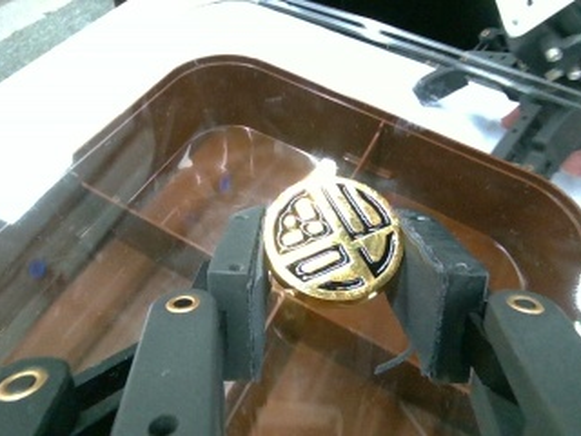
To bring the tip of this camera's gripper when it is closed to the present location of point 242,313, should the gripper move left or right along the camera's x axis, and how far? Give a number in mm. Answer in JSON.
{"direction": "left", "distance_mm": 20}

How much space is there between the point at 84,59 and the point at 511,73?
1.075ft

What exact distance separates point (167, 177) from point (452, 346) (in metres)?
0.223

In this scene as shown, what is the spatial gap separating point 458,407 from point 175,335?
165 millimetres

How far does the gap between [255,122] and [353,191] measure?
203mm

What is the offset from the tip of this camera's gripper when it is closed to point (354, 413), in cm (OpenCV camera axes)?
(2.2, 9.0, 8.3)

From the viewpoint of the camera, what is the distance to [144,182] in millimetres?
253

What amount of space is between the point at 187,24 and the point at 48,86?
132 mm

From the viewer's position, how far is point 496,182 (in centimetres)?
22.4

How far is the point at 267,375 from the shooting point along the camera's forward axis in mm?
203

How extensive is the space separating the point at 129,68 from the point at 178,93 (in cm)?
10.3

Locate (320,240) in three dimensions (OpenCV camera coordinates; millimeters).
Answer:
(7, 5, 92)

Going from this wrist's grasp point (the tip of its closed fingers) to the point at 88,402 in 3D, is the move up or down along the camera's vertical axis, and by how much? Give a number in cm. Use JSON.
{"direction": "down", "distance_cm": 2.1}

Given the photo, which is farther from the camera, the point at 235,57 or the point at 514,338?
the point at 235,57

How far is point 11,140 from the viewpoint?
27.4 cm

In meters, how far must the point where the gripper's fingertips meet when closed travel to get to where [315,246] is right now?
0.022

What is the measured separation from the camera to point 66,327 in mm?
208

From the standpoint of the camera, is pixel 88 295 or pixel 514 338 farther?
pixel 88 295

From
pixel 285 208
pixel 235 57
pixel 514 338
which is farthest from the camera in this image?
pixel 235 57

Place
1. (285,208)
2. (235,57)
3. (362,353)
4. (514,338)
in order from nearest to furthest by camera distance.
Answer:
(514,338) < (285,208) < (362,353) < (235,57)

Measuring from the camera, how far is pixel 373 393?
7.96 inches

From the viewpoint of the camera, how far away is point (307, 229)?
9.4 centimetres

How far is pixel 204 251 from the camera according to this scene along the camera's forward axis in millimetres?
188

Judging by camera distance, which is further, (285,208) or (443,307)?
(285,208)

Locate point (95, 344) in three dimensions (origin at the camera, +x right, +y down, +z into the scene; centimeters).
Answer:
(-10.1, 6.6, 20.5)

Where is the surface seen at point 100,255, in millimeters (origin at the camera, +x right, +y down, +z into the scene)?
(-111, 22, 231)

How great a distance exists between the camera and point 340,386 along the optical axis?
0.666 ft
